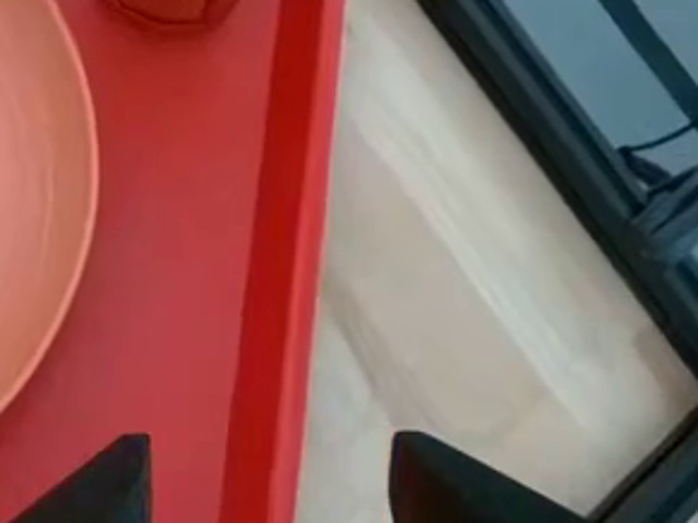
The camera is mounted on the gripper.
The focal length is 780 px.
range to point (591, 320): 14 inches
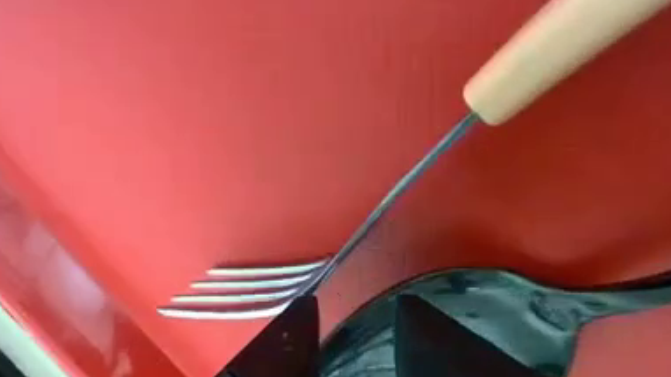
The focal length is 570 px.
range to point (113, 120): 6 inches
